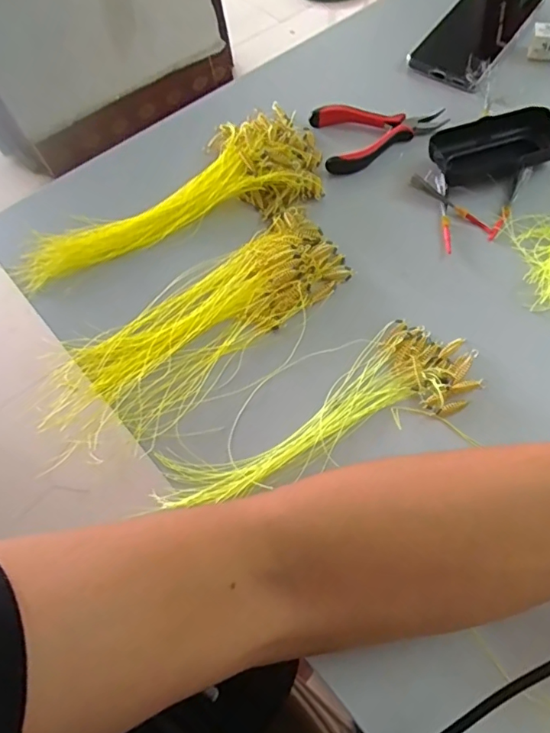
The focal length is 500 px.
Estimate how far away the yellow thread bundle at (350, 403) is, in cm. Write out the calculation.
Opposite edges: (165, 473), (476, 351)
Physical size parallel to the image plane ~ 21.4 cm
Size in pixels = sqrt((476 - 165)**2 + (473 - 351)**2) = 334 px
Depth = focal length * physical size / size in pixels = 500 * 21.4 / 334 = 32.0 cm
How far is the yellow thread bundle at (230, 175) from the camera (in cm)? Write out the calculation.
Opposite edges: (21, 260), (321, 161)
Physical size parallel to the image plane ~ 25.6 cm
Size in pixels = sqrt((321 - 21)**2 + (260 - 161)**2) = 316 px
Depth = focal length * physical size / size in pixels = 500 * 25.6 / 316 = 40.5 cm
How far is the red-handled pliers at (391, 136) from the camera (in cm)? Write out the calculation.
Opposite edges: (325, 163), (448, 118)
Physical size parallel to the image plane ~ 11.6 cm
Size in pixels = sqrt((448 - 325)**2 + (163 - 118)**2) = 131 px
Depth = focal length * physical size / size in pixels = 500 * 11.6 / 131 = 44.3 cm
